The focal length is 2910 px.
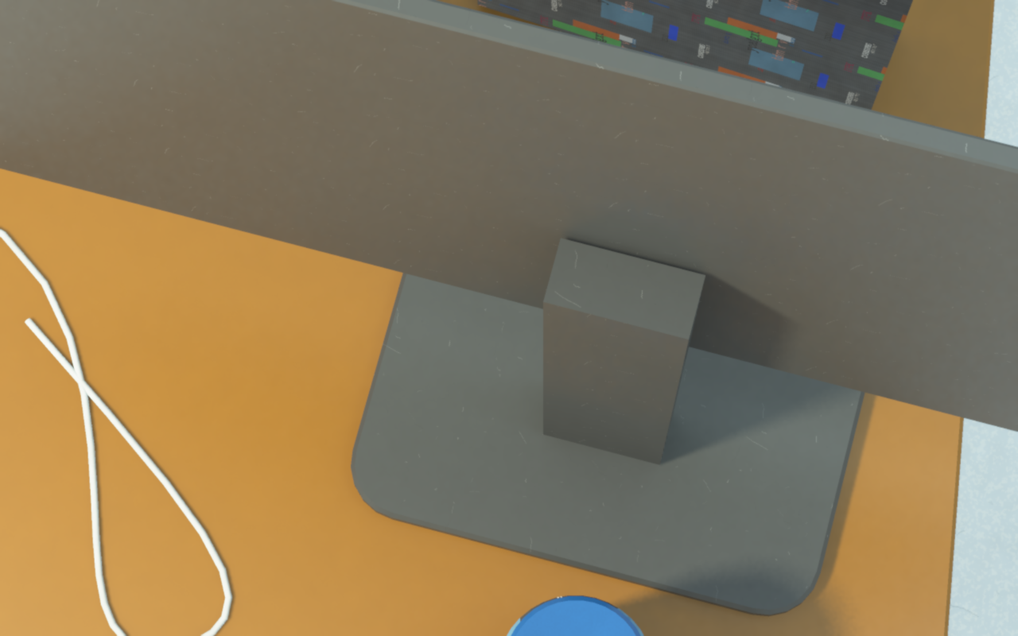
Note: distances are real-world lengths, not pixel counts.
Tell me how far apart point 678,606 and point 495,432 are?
4.51 inches

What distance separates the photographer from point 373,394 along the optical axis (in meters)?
1.334

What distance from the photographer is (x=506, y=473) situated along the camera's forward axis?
4.347ft

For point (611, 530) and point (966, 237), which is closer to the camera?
point (966, 237)

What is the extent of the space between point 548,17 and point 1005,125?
39.94 inches

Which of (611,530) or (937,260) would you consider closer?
(937,260)

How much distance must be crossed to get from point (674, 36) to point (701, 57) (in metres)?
0.022

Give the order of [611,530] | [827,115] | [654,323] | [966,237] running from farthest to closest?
[611,530], [654,323], [966,237], [827,115]

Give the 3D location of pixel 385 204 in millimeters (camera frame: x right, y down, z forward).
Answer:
(-47, -43, 1099)

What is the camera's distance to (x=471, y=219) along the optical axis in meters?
1.085

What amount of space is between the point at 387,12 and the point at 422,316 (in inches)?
18.94

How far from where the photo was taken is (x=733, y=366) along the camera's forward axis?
1.335m

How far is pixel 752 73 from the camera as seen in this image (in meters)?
1.345

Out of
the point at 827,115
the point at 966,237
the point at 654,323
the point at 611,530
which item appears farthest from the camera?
the point at 611,530

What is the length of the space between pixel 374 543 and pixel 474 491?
0.170 feet

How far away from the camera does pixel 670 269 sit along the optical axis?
106.7 centimetres

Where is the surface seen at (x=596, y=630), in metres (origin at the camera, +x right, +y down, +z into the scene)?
(0.036, 0.129, 1.206)

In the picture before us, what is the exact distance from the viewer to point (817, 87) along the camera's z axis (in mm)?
1333

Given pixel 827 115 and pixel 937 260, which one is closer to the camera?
pixel 827 115

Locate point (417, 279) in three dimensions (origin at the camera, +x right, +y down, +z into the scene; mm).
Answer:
(-43, -18, 1345)

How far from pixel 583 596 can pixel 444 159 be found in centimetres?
26.8

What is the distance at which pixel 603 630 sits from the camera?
1206mm

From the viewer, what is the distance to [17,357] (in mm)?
1350
